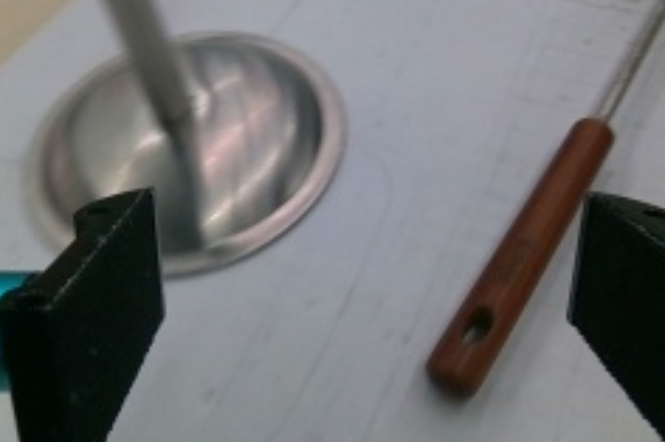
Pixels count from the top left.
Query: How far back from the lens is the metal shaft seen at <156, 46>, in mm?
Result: 238 mm
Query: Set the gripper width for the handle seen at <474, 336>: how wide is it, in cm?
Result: 1.6 cm
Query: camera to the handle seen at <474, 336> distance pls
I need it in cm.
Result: 19.9 cm
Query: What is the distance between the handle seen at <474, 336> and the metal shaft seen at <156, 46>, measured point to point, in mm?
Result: 159 mm
